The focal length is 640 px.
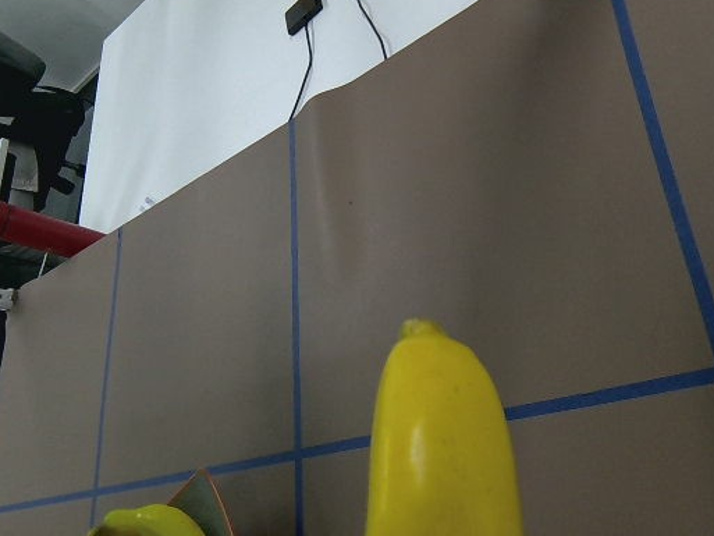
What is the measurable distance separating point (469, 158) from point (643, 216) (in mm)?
182

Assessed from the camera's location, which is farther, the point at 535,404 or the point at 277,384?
the point at 277,384

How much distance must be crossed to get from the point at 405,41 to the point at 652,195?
0.508 metres

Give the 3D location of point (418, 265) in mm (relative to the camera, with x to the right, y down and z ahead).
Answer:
(58, -3, 610)

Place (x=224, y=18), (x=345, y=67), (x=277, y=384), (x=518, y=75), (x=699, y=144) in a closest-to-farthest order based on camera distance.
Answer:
(x=699, y=144), (x=518, y=75), (x=277, y=384), (x=345, y=67), (x=224, y=18)

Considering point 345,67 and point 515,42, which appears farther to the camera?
point 345,67

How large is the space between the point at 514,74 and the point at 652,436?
33.9 cm

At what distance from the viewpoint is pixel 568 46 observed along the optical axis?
1.810ft

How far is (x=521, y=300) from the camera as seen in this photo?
521 mm

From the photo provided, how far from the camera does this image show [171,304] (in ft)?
2.978

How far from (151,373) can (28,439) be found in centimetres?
38.9

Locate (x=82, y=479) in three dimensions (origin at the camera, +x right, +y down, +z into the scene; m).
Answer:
(-0.398, 0.308, 0.955)

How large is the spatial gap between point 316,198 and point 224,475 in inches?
13.00

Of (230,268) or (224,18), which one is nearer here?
(230,268)

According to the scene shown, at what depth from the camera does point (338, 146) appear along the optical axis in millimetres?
739

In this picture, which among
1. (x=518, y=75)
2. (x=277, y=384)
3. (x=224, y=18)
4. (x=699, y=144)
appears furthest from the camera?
(x=224, y=18)

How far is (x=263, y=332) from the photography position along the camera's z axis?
2.459 feet

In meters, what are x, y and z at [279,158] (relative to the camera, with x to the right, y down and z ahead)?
(-0.098, -0.139, 0.816)

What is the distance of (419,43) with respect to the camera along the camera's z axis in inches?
27.03

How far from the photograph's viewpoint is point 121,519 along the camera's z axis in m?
0.592

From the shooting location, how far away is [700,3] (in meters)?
0.476

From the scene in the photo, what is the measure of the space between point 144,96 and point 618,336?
49.31 inches

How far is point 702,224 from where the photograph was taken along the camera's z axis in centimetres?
43.6
